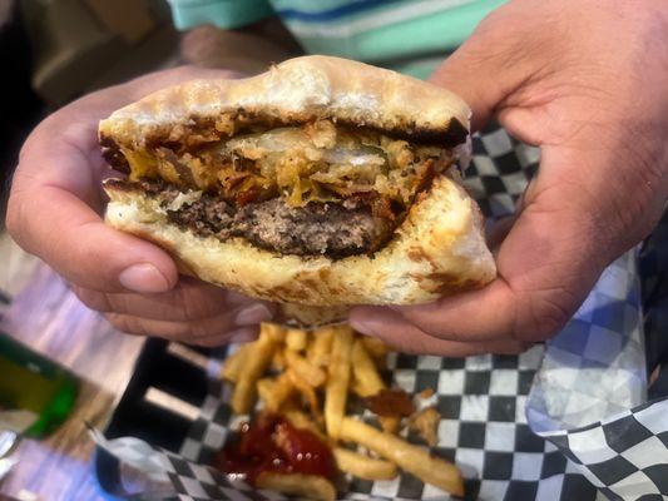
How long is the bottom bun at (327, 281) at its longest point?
approx. 11.3 cm
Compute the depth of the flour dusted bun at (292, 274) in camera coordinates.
approx. 31.4 cm
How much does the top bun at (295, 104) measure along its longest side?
approx. 10.3 cm
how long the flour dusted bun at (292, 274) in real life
approx. 11.1 cm
